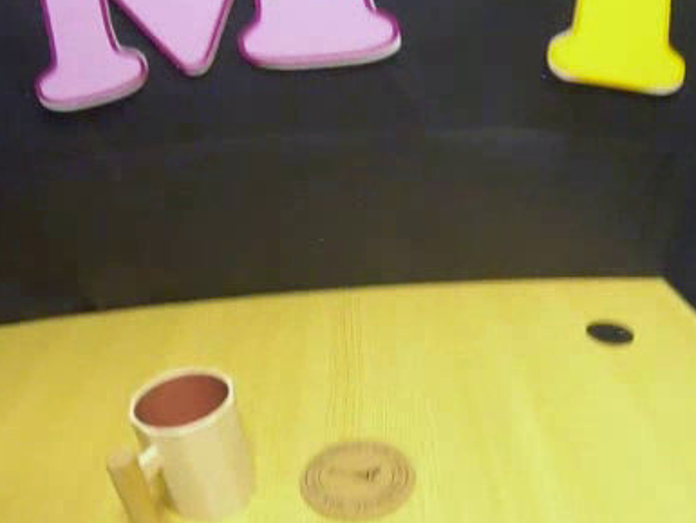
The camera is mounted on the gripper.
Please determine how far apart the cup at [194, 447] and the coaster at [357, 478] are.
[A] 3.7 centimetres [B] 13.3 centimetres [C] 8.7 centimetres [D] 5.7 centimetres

[B]

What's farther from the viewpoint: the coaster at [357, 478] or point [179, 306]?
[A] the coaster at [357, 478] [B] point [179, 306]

[B]

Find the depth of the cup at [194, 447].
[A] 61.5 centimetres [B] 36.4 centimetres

[B]

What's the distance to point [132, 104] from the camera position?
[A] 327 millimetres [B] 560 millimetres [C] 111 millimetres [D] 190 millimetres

[B]

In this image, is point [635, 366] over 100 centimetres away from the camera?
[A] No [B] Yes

[A]

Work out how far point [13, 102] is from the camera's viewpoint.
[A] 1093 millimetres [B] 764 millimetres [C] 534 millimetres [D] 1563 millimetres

[C]

